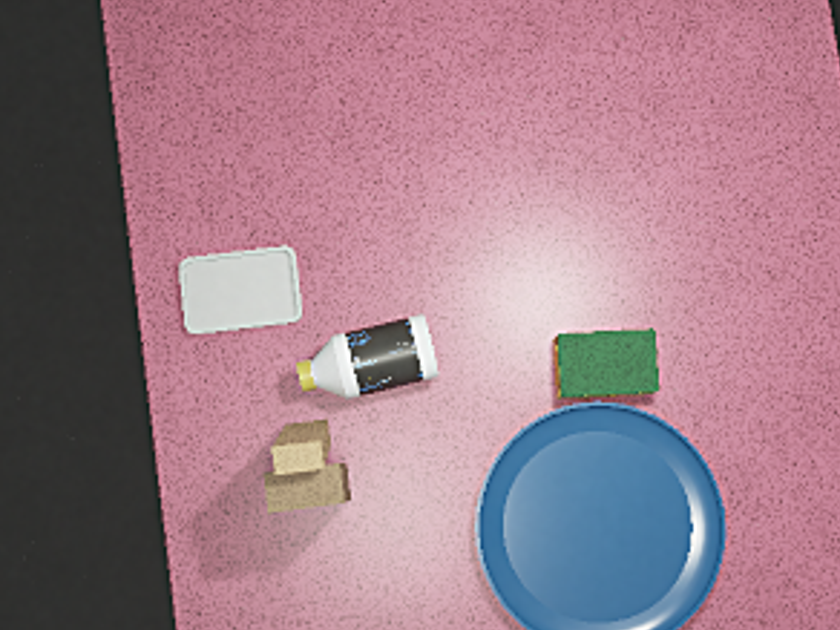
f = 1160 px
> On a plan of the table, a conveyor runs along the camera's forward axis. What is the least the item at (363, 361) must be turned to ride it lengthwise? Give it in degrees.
72 deg
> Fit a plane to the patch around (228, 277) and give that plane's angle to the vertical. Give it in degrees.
90 deg
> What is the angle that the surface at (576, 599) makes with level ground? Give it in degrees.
0 deg
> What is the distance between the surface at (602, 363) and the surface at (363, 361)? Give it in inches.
9.3 inches
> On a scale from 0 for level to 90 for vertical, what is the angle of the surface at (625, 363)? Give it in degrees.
0 deg
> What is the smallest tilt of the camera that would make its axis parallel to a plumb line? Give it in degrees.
8 deg
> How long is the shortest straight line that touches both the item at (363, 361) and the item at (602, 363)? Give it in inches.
4.7 inches
